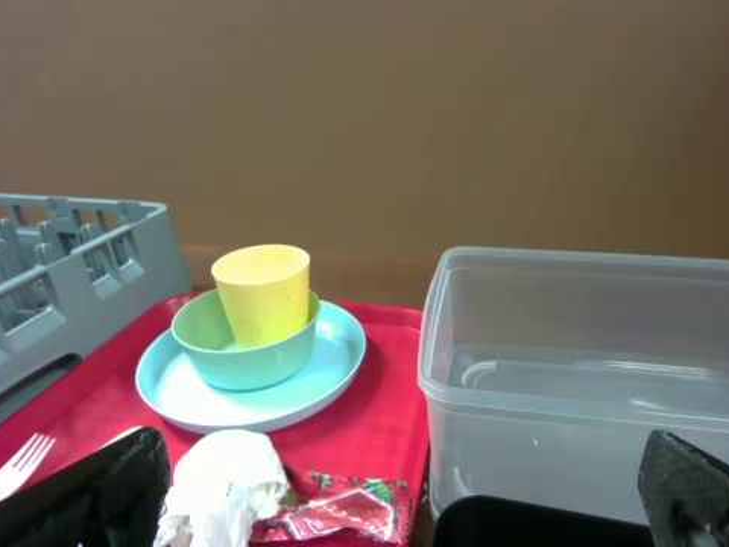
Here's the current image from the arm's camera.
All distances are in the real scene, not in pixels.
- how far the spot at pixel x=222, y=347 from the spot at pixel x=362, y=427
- distance from the spot at pixel x=222, y=347 to the spot at pixel x=362, y=427 is roughly 14.6 centimeters
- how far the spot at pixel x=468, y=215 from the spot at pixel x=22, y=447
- distance from the spot at pixel x=468, y=215 to the spot at pixel x=22, y=447 is roughly 47.5 centimeters
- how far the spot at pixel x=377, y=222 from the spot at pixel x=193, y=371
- distance from the spot at pixel x=377, y=222 to the spot at pixel x=193, y=371 is roughly 30.5 centimeters
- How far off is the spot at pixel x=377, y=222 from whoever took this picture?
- The distance between the lens and the spot at pixel x=377, y=222 is 63.3 centimeters.
